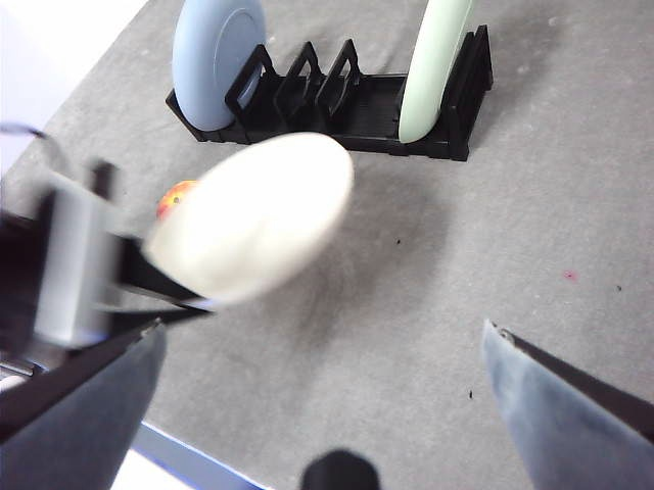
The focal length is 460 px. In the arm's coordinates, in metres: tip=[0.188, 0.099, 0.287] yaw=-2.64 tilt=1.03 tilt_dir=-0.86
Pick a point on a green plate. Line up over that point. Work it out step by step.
Green plate: pixel (433, 65)
Where the gripper would land: (452, 482)
Offset right in the picture: about 0.044 m, after correcting for the viewing angle (in raw pixels, the point is left of the landing spot)
Offset up in the picture: about 0.280 m
Picture right, in the arm's axes = (cos(yaw), sin(yaw)) = (cos(-2.64), sin(-2.64)) = (-0.877, -0.481)
Picture up, in the arm's axes = (-sin(yaw), cos(yaw)) = (0.481, -0.877)
Move = offset right * picture right + offset up * picture up = 0.044 * (-0.877, -0.481) + 0.280 * (0.481, -0.877) = (0.096, -0.267) m
Goal = tip + move = (0.188, 0.099) + (0.096, -0.267) = (0.284, -0.168) m
Distance to move = sqrt(0.096^2 + (-0.267)^2) = 0.284 m
Lined up before the move (within 0.02 m)? 0.284 >= 0.02, so no
